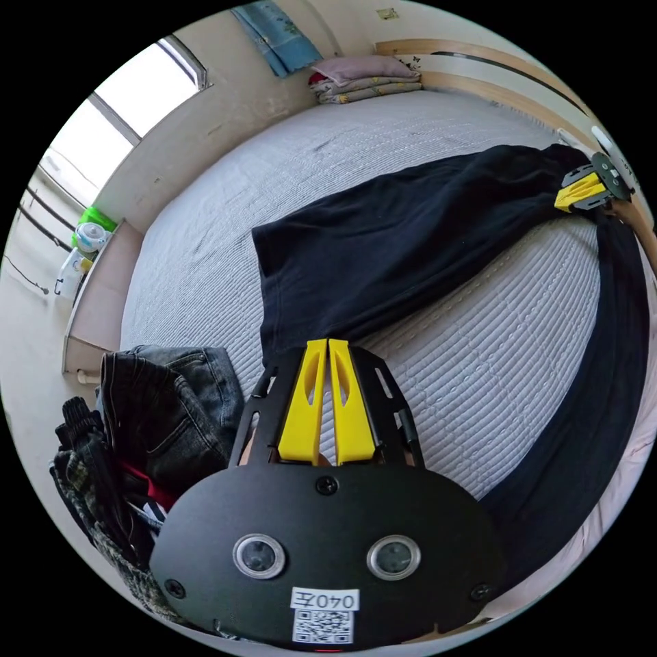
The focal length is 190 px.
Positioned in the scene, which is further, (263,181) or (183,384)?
(263,181)

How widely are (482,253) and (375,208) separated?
17.9cm

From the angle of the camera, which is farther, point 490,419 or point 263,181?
point 263,181

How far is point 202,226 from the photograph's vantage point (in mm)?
498

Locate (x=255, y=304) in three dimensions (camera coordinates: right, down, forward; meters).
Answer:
(-0.120, -0.049, 0.291)

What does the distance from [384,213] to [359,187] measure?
0.091 metres

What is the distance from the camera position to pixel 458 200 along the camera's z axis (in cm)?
21.1

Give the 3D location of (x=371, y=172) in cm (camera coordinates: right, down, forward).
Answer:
(8.7, -34.9, 32.0)

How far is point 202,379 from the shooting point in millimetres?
238

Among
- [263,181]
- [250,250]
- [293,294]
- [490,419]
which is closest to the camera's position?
[490,419]

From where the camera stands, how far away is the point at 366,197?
28.4 centimetres

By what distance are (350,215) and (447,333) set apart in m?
0.234

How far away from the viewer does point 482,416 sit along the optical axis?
0.151m

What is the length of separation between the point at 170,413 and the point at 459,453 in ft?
1.104

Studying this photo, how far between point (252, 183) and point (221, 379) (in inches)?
24.21

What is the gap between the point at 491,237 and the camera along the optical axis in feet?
0.637

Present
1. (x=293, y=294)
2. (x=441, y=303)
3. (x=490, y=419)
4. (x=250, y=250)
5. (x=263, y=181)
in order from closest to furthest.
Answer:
(x=490, y=419) < (x=441, y=303) < (x=293, y=294) < (x=250, y=250) < (x=263, y=181)

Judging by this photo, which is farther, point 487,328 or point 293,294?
point 293,294

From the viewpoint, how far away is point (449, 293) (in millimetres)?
202

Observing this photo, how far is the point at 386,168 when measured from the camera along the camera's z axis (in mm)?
313

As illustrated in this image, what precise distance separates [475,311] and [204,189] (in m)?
1.230

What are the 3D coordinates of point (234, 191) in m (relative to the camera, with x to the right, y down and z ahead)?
(-0.340, -0.506, 0.515)

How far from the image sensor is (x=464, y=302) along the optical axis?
19.3cm
